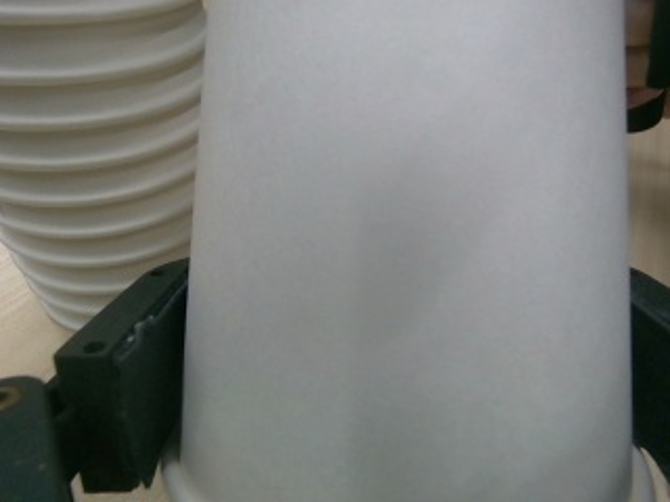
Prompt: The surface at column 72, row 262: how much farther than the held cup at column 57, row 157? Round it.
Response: 2 centimetres

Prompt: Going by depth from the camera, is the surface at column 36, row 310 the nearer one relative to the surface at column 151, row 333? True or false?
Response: False

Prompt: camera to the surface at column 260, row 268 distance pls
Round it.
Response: 6 centimetres

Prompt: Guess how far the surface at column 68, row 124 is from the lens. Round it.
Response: 12 centimetres

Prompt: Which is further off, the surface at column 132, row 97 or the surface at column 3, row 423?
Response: The surface at column 132, row 97

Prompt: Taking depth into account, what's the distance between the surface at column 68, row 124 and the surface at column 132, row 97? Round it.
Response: 2 centimetres

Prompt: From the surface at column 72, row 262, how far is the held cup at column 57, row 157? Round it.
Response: 4 centimetres

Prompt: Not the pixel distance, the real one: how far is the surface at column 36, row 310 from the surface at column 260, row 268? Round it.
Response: 17 centimetres

